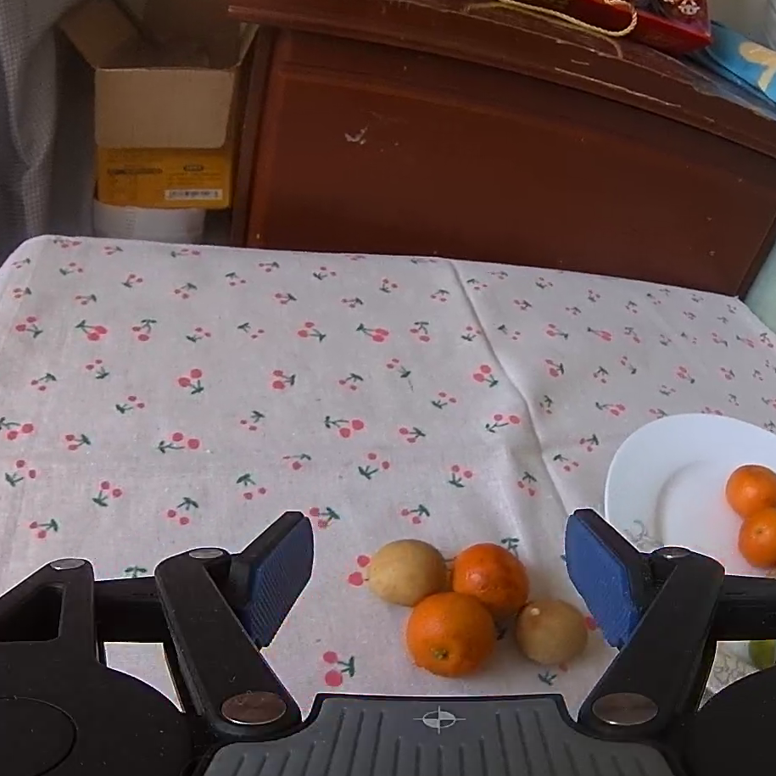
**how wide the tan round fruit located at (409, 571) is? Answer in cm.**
Something like 2.8 centimetres.

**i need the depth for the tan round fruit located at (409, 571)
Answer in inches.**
Its depth is about 8.6 inches.

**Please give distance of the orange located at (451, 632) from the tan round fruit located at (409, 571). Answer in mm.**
It comes to 29 millimetres.

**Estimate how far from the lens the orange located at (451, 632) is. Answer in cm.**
Looks like 20.1 centimetres.

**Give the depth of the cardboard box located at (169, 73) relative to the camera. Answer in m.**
Roughly 0.441 metres.

